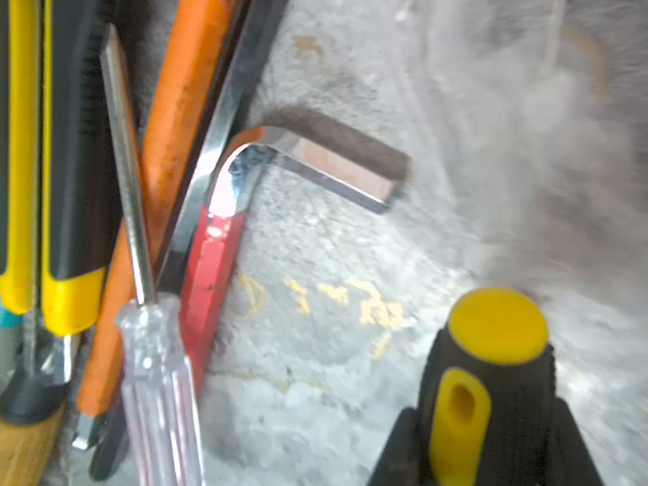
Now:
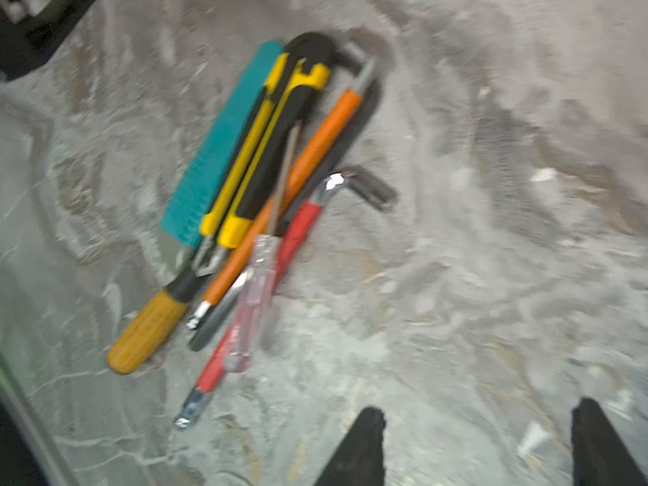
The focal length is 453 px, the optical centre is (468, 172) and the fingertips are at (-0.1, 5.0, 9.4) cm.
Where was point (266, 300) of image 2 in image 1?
[190, 407]
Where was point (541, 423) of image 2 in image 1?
out of view
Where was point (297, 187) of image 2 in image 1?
[170, 183]
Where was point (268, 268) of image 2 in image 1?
[169, 365]
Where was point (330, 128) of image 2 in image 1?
[199, 26]
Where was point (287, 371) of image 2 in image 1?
out of view
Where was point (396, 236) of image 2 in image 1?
[421, 248]
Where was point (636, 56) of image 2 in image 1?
out of view
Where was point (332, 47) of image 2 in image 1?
out of view
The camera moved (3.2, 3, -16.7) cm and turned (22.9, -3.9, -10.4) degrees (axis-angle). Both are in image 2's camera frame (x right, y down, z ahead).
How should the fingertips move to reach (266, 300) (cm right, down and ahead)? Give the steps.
Same point in image 1: (190, 407)
Lens distortion: small
Without the rotation = (190, 407) rotated by (-22.9, 3.9, 10.4) degrees = (81, 613)
Shift in y = 613 - 300 = 313 px
Pixels from centre = 613 - 172 = 441 px
Depth = (focal length * move down - pixels from centre * move ahead) / shift = (453 * 3 - 441 * (-16.7)) / 313 = (1359 - (-7364.7)) / 313 = 8723.7 / 313 = 27.9 cm
Right of the camera ~ -12.4 cm
Down from the camera ~ 7.4 cm
From the fingertips = (right, down, depth) - fingertips = (-12.4, 7.4, 27.9) - (-0.1, 5.0, 9.4) = (-12.3, 2.4, 18.5) cm
Would the fingertips close on that exact spot? no
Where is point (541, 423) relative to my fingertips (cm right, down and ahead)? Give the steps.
Same point in image 1: out of view, so can't triangulate
Estimated depth ~ 23.9 cm
Right of the camera ~ 3.9 cm
Down from the camera ~ 12.5 cm
From the fingertips = (right, down, depth) - fingertips = (3.9, 12.5, 23.9) - (-0.1, 5.0, 9.4) = (4.0, 7.5, 14.5) cm
Would the fingertips close on that exact spot? no
